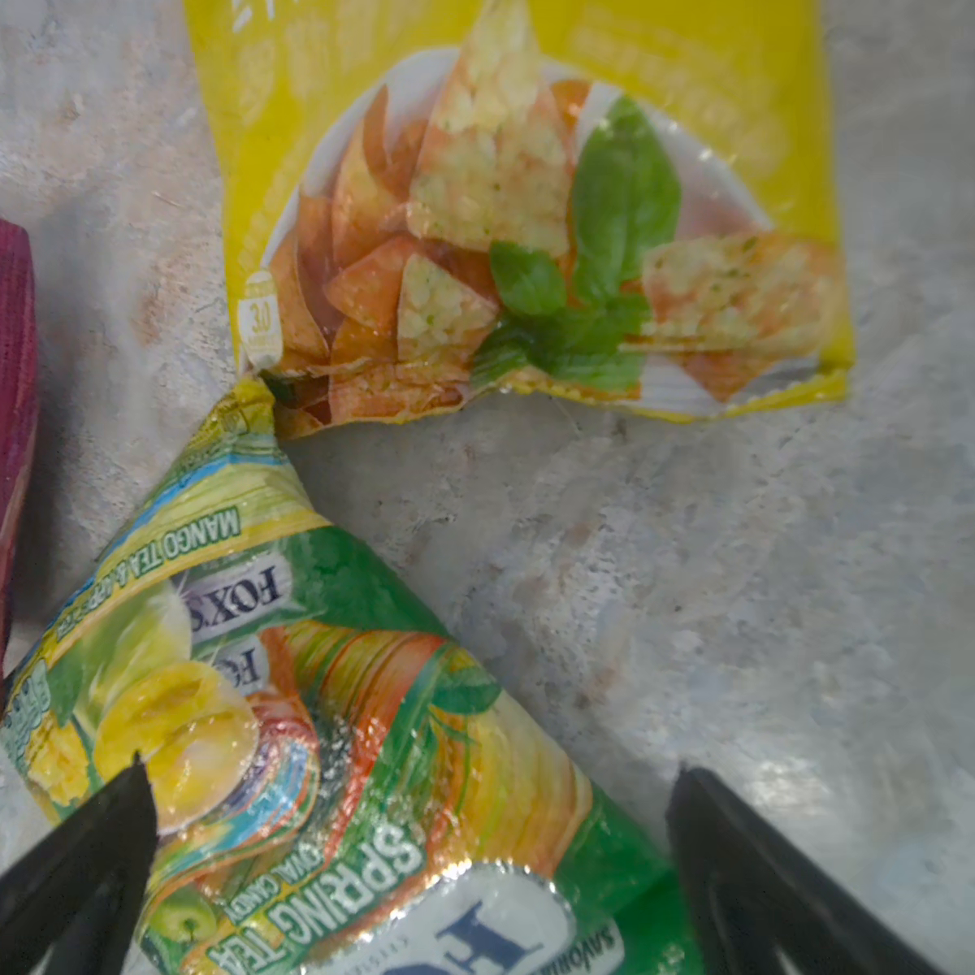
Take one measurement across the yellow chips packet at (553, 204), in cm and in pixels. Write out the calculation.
Real size ≈ 11.5 cm
Edges: (225, 218), (832, 194)
Size in pixels = √((832 − 225)² + (218 − 194)²) = 607 px
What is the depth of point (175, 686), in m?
0.12
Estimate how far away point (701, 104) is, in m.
0.07
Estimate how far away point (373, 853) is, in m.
0.11
